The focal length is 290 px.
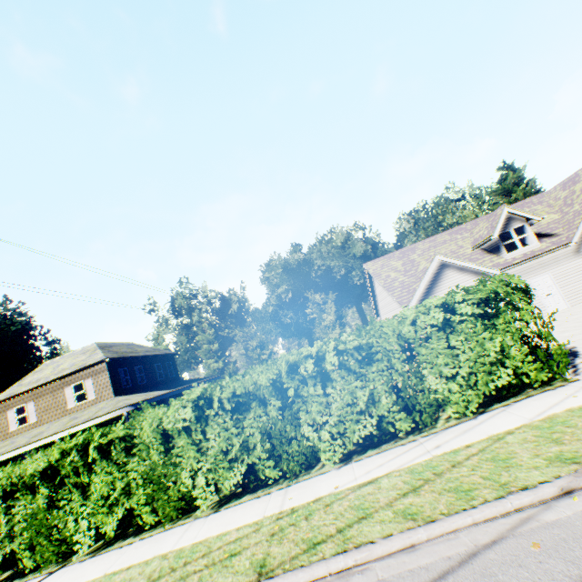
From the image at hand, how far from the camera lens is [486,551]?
3.77m

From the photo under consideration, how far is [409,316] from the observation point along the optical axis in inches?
322

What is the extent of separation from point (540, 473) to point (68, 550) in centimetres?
1198

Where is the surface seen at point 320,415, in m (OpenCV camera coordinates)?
(0.80, 3.38, 7.92)

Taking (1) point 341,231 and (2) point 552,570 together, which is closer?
(2) point 552,570

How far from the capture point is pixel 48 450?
9.08 metres

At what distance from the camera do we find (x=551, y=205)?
69.4 feet

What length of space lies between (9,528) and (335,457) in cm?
981

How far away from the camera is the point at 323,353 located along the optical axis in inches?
325

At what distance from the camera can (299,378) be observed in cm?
836

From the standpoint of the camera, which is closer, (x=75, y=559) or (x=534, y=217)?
(x=75, y=559)

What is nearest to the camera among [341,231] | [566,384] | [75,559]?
[566,384]

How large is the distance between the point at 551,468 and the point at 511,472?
0.55 meters

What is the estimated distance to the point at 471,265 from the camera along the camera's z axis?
17.4 metres

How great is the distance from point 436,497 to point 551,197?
86.2 feet

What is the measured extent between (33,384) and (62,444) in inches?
786

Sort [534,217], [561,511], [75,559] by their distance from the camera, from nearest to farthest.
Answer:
[561,511], [75,559], [534,217]

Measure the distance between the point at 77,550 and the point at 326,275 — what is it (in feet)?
186

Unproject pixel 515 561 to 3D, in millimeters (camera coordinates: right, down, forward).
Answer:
(2690, 3247, 3492)

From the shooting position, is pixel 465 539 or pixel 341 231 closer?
pixel 465 539

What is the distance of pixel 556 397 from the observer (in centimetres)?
677

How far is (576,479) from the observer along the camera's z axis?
420 cm

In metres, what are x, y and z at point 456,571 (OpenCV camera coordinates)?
(2.08, 3.52, 3.65)
